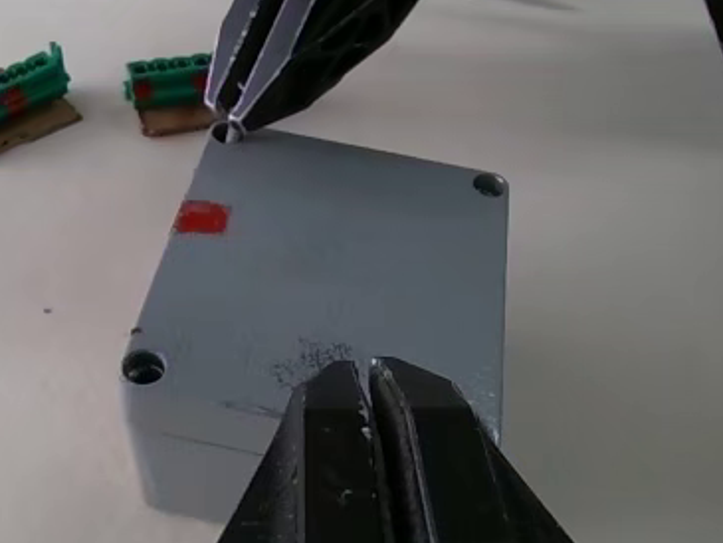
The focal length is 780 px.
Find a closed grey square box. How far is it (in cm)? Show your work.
Location: (325, 298)
Edge pixels: (137, 323), (503, 335)
Size in the image = sqrt((503 - 137)**2 + (335 - 323)**2) = 366 px
True size ~ 7.2 cm
Depth = focal length * true size / size in the image = 780 * 7.2 / 366 = 15.3 cm
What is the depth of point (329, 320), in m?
0.15
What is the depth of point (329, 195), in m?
0.17
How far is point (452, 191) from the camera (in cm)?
17.5
